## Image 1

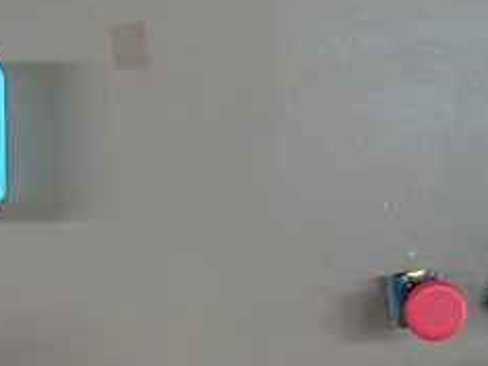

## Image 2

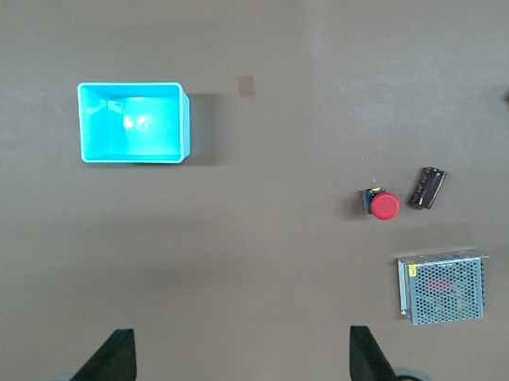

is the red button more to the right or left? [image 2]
right
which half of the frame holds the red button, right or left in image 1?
right
